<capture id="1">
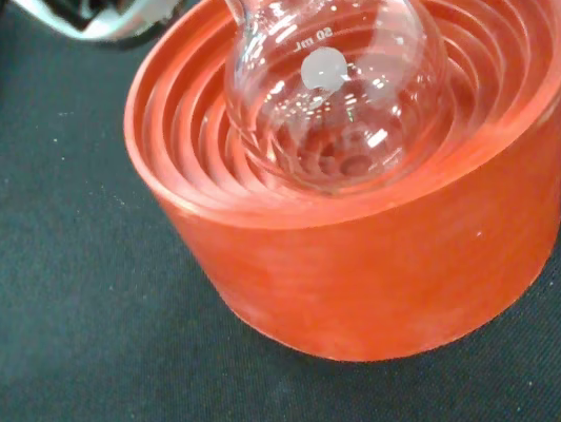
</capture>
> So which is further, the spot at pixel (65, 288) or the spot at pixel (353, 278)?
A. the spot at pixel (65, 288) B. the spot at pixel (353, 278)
A
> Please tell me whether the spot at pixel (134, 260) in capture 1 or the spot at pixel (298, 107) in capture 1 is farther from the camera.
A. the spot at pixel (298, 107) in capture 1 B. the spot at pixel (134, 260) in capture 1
B
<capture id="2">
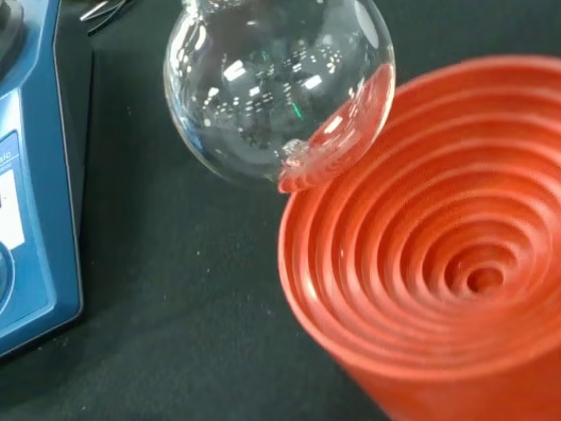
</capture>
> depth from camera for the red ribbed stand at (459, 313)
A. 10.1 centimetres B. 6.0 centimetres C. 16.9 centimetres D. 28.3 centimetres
C
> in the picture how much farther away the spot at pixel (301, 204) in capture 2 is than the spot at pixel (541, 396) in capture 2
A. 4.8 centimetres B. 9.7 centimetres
A
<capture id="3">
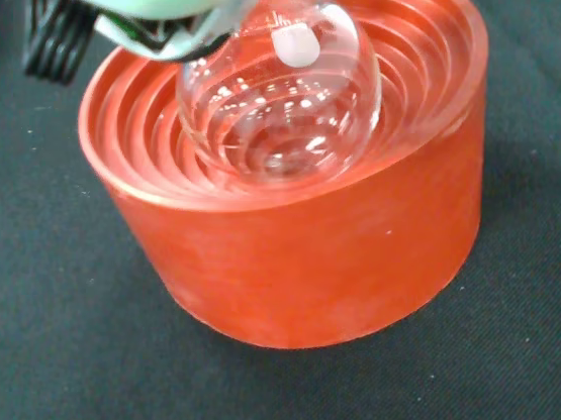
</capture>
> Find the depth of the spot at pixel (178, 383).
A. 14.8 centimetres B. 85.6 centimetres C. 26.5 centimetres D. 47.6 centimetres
A
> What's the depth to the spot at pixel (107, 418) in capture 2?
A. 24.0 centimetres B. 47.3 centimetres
A
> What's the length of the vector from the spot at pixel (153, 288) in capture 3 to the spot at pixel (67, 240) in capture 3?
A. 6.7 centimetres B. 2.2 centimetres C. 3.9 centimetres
C
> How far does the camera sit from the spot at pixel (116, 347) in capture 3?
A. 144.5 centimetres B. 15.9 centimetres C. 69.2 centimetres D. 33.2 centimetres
B
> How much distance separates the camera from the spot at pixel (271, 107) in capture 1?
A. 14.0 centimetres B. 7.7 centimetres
A
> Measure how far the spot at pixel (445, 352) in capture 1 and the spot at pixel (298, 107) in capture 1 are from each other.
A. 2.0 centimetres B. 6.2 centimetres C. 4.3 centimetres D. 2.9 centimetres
B
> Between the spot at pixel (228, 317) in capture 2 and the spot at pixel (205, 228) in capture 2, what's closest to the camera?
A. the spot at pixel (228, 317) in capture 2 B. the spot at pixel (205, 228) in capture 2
A
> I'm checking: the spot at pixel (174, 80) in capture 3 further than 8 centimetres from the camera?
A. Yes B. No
A
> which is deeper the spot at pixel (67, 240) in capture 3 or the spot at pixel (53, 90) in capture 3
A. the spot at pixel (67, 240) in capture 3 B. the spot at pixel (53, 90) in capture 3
B
